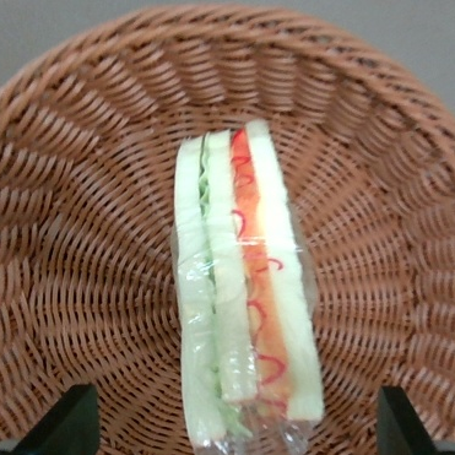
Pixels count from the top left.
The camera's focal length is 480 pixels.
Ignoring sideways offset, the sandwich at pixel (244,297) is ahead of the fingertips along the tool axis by 2.2 centimetres.
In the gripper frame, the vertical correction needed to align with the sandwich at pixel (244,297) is 2.8 centimetres up.
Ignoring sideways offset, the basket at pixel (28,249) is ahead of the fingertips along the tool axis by 10.8 centimetres.
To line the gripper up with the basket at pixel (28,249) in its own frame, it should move 12.6 centimetres to the left and 3.1 centimetres up.
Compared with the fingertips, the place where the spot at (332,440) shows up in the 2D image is lower.
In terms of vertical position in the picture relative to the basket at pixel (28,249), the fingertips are further down.
